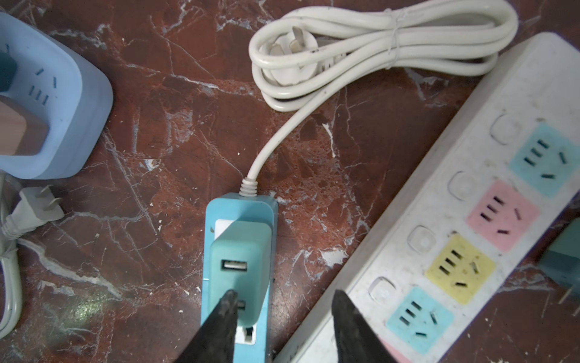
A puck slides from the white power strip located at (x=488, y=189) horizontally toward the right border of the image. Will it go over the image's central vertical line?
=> no
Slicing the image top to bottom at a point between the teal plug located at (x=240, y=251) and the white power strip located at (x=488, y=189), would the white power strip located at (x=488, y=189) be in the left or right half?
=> right
